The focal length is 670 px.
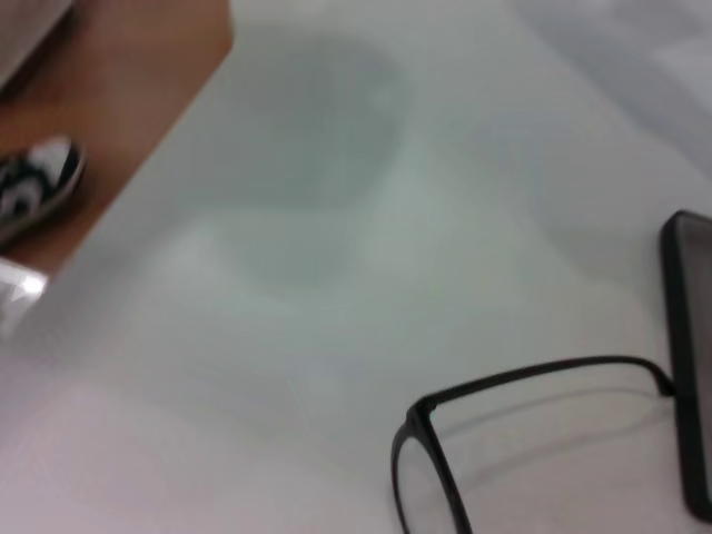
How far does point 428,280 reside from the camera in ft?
1.096

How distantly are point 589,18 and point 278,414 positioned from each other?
35.9cm

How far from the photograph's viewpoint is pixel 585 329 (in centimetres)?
34.2

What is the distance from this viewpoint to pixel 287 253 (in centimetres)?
32.2

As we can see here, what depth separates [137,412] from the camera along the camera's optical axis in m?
0.268

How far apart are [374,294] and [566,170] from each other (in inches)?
5.90

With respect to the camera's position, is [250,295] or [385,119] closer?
[250,295]

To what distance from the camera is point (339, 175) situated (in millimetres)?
353

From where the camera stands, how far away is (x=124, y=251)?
301mm

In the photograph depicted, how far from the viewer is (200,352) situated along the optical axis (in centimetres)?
28.7

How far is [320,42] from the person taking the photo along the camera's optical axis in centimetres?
40.3

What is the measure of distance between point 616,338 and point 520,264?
0.199 ft

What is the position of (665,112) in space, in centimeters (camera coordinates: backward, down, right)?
(-43.8, -10.1, 19.4)

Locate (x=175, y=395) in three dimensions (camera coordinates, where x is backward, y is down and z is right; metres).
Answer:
(-0.275, 0.051, -0.077)

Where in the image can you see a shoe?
(33, 184)

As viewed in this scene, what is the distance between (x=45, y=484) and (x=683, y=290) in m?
0.307

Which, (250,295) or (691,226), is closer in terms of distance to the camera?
(250,295)

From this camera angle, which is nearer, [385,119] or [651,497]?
[651,497]
